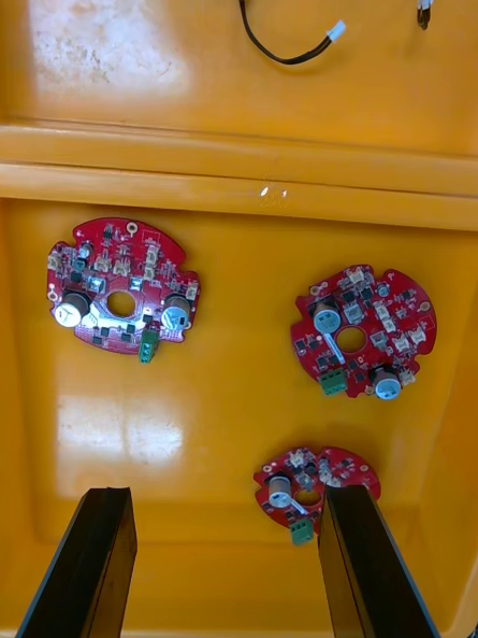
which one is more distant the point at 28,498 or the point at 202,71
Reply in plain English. Of the pair the point at 28,498 and the point at 202,71, the one farther out is the point at 28,498.
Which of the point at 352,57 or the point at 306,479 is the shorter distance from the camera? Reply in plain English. From the camera's viewpoint, the closer of the point at 352,57 and the point at 306,479 is the point at 352,57.
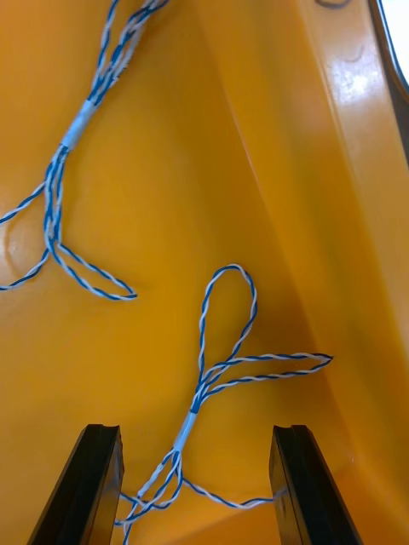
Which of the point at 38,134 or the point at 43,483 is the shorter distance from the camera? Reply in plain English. From the camera's viewpoint, the closer of the point at 38,134 and the point at 43,483 is the point at 38,134.
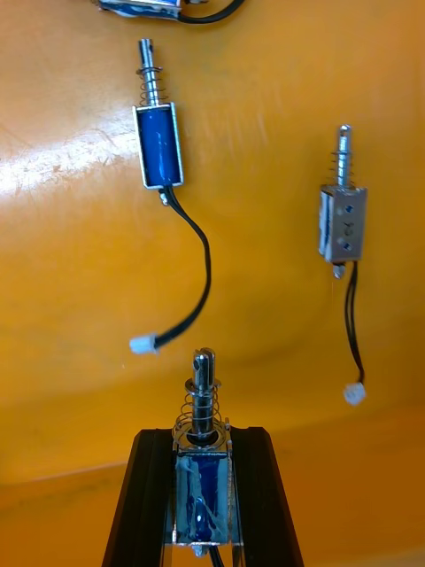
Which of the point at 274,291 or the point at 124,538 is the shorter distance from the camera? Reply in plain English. From the camera's viewpoint, the closer of the point at 274,291 and the point at 124,538 is the point at 124,538.
